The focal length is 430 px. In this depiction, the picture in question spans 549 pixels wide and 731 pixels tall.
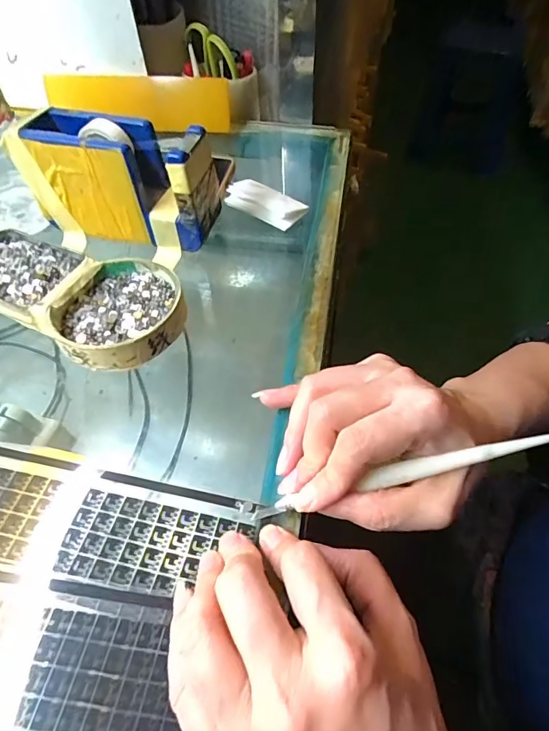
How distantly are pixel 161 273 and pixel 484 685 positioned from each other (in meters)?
0.381

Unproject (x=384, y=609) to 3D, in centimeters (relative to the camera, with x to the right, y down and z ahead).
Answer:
(4.9, 10.6, 19.1)

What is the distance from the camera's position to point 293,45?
0.530 m

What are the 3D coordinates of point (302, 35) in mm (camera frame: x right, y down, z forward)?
(36, -418, 522)

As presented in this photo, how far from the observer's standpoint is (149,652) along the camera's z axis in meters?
0.193

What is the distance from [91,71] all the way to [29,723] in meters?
0.530

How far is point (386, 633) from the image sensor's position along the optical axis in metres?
0.183

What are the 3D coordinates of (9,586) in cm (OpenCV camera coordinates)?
(-11.7, 9.8, 20.9)

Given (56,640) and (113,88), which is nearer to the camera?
(56,640)

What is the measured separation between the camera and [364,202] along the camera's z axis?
4.863 feet

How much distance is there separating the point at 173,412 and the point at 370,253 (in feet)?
3.774

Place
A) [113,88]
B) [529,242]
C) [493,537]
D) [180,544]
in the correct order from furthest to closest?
1. [529,242]
2. [113,88]
3. [493,537]
4. [180,544]

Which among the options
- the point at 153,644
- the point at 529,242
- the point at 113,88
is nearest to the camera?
the point at 153,644

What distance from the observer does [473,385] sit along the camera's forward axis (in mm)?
267

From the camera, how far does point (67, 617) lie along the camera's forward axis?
0.201 meters

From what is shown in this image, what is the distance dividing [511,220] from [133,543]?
5.288 feet

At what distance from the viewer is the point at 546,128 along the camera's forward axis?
1660 mm

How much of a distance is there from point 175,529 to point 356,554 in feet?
0.293

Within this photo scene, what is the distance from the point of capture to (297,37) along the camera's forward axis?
52.5 centimetres

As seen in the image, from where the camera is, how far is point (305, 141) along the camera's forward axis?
18.09 inches

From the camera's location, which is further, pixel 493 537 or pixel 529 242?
pixel 529 242

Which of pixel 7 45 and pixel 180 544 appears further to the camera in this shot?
pixel 7 45

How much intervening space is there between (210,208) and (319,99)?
0.399m
